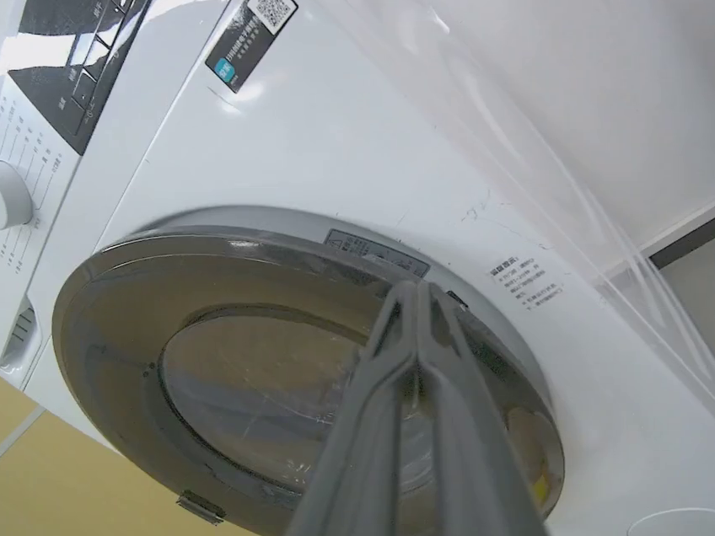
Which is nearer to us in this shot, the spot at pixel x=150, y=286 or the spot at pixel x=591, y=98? the spot at pixel x=150, y=286
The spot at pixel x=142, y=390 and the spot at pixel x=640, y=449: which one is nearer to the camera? the spot at pixel x=640, y=449
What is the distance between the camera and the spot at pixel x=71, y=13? 26.9cm
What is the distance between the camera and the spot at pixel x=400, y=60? 24.9cm
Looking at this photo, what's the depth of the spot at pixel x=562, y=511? 43.2cm
